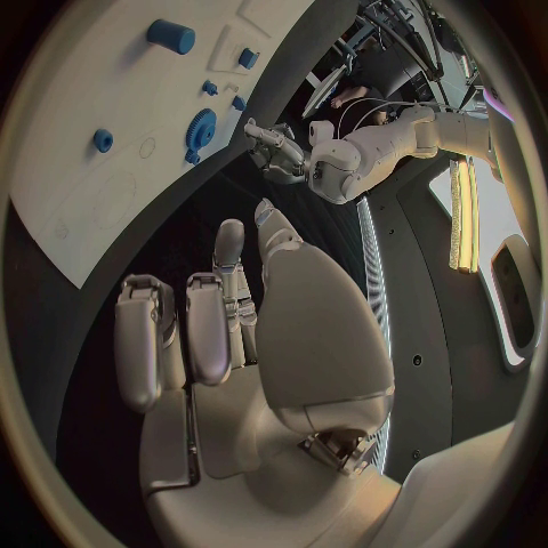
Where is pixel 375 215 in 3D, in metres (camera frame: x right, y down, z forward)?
(1.657, -0.742, 2.028)

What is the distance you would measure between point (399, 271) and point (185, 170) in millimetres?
1982

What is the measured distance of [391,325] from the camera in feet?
3.977

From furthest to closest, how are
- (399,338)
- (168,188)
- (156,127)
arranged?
(399,338) → (168,188) → (156,127)

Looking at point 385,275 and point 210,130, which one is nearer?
point 210,130

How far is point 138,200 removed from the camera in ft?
0.530

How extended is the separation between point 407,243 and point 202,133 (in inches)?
84.18

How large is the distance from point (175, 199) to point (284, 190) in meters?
0.950

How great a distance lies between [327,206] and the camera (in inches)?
59.93

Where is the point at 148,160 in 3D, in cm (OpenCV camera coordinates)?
(-15.0, -11.3, 13.7)

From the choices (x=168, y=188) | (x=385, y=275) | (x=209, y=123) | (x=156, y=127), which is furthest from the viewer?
(x=385, y=275)

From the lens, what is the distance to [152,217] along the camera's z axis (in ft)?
0.788

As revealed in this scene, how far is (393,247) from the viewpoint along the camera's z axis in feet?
5.116

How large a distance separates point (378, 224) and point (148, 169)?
8.341ft

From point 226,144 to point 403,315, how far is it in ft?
5.721

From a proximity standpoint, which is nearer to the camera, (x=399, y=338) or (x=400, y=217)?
(x=399, y=338)

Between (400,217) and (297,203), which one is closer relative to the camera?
(297,203)

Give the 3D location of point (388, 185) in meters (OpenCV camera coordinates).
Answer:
(2.050, -1.222, 2.020)

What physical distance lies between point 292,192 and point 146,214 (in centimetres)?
112.8

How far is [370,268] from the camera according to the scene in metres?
1.710

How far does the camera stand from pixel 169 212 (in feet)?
0.988

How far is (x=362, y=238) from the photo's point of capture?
2.051 metres

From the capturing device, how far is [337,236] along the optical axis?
146.8 centimetres
